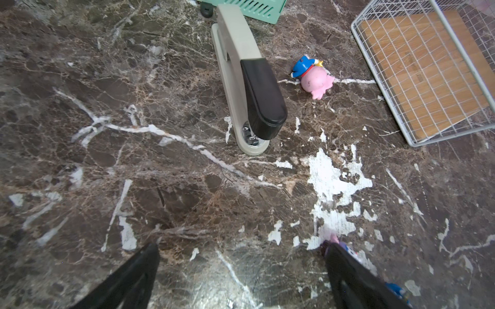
1. Per the end effector's camera, does it need to go up or down to point at the pink toy seen at (317,82)?
up
2. Tell me the sideways distance I'd have to cover to line up with the pink toy seen at (317,82). (in cm) Roughly is fine.
right 9
3. what depth is the pink toy seen at (317,82) at
(in cm) Roughly is fine.
20
